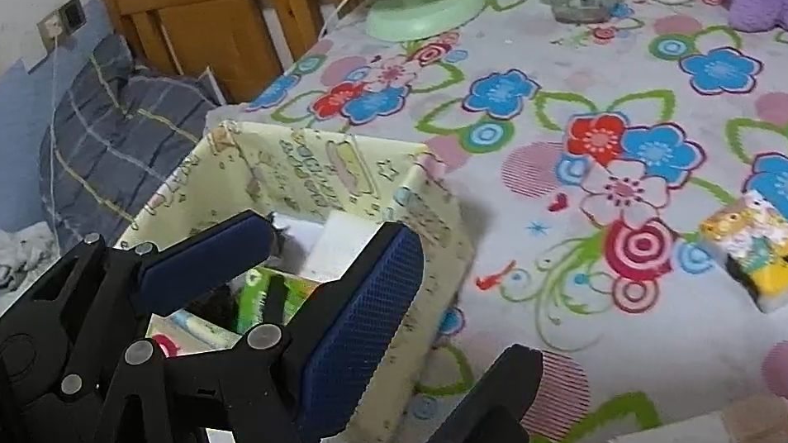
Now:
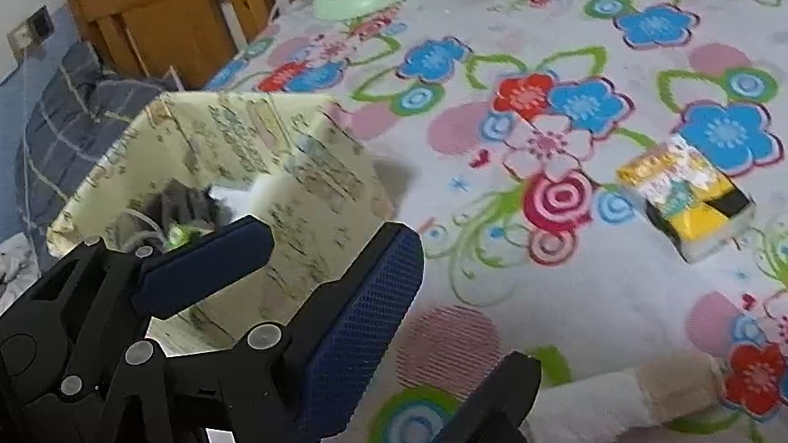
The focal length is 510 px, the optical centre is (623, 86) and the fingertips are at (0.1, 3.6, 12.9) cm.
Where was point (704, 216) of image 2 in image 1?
[782, 272]
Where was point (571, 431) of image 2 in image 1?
out of view
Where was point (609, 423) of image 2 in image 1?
out of view
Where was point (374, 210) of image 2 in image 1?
[458, 254]
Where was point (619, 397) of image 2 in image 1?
[708, 439]
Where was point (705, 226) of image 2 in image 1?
[783, 281]
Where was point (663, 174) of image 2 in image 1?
[744, 230]
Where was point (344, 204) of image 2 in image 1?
[435, 252]
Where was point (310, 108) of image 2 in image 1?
[401, 156]
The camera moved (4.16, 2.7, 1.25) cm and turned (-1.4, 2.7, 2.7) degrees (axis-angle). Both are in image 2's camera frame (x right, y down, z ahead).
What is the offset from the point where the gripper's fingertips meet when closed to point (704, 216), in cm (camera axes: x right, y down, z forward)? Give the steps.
Match in image 1: (782, 272)
Lens distortion: too large to triangulate
Estimated depth ≈ 27.1 cm
Right of the camera ≈ 4.4 cm
Down from the camera ≈ 7.1 cm
Offset = (right, down, depth) − fingertips = (4.4, 7.1, 27.1) − (0.1, 3.6, 12.9) = (4.3, 3.5, 14.2) cm
Between the fingers? no
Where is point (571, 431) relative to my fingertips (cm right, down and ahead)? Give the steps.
Match in image 1: out of view, so can't triangulate
Estimated depth ≈ 18.1 cm
Right of the camera ≈ -2.3 cm
Down from the camera ≈ 14.7 cm
Offset = (right, down, depth) − fingertips = (-2.3, 14.7, 18.1) − (0.1, 3.6, 12.9) = (-2.4, 11.1, 5.2) cm
Between the fingers? no
